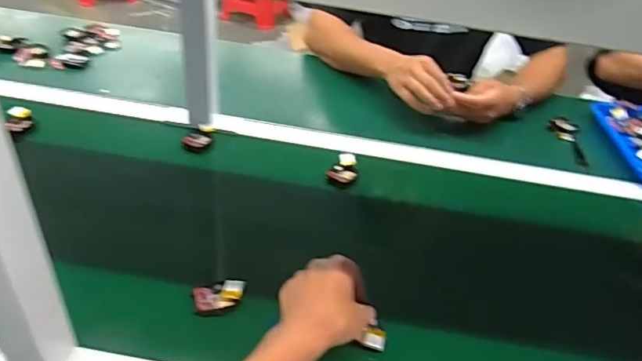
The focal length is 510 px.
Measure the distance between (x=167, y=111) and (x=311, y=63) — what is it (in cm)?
36.2

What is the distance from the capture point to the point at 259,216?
94.8 centimetres

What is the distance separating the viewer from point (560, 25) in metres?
1.04

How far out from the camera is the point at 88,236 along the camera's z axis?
2.911 ft

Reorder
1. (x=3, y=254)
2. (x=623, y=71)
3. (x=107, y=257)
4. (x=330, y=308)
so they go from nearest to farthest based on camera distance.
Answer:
(x=3, y=254), (x=330, y=308), (x=107, y=257), (x=623, y=71)

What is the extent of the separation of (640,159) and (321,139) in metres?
0.53

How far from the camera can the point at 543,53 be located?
100.6 cm

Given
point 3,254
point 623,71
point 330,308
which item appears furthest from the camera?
point 623,71

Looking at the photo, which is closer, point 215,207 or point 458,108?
point 458,108

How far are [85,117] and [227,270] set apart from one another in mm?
374

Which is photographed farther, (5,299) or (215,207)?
(215,207)

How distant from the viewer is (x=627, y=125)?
0.92 m

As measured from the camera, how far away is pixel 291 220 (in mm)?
952

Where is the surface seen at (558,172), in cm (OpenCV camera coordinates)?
(38.1, -1.3, 80.9)

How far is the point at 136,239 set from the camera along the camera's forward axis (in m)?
0.92

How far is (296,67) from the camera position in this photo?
1.07m

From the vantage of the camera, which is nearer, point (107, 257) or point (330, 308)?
point (330, 308)

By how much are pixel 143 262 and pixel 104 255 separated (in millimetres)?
67

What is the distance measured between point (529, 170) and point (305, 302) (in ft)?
1.70

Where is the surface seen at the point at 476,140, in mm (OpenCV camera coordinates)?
(279, -72, 905)

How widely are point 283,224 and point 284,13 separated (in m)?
2.13

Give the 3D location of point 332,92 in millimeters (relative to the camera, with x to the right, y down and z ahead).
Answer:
(24, -178, 1036)

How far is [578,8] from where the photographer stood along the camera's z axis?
1.00 meters
